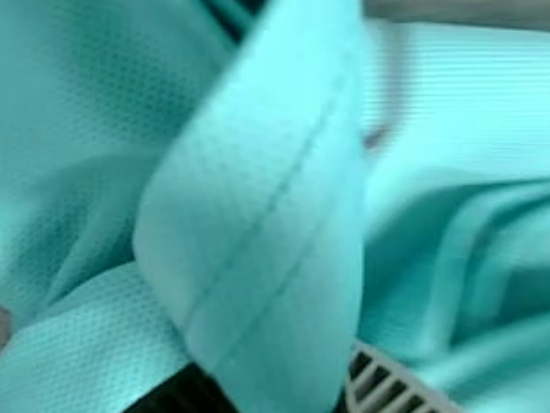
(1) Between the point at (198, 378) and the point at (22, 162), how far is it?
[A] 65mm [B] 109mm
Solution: A
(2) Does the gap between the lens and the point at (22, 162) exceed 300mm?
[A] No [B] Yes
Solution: A
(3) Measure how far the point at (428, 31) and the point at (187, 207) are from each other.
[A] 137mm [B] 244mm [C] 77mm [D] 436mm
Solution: C
